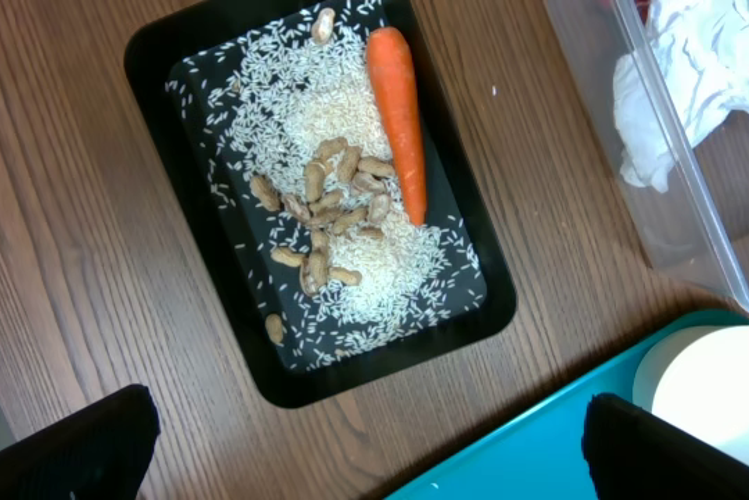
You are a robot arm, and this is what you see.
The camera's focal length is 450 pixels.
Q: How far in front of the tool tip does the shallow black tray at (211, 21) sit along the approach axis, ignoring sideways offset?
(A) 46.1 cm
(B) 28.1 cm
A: B
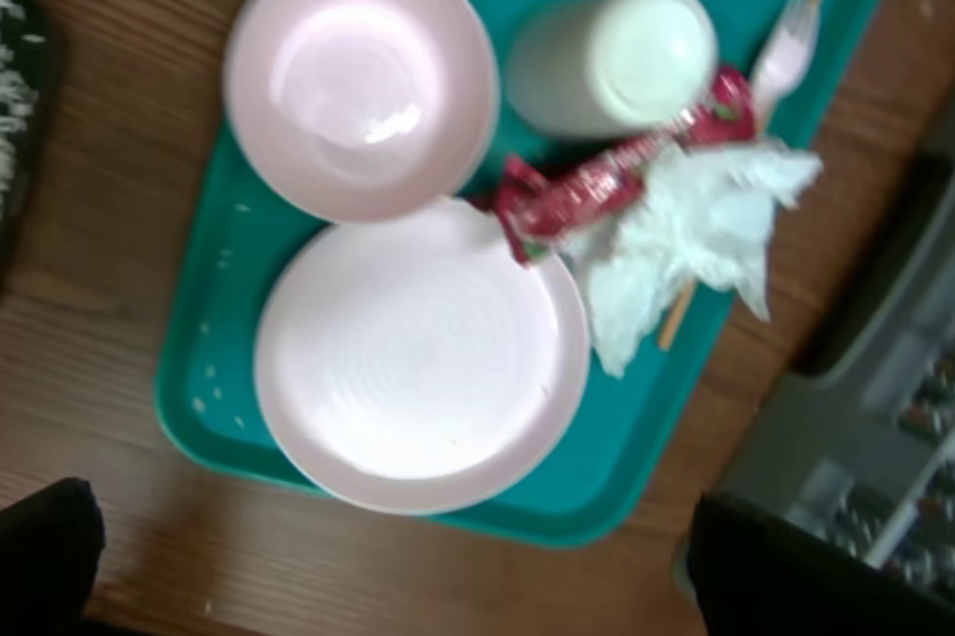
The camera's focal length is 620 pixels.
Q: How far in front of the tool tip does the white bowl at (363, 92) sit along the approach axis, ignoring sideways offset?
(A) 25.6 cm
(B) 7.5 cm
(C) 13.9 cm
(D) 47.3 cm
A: A
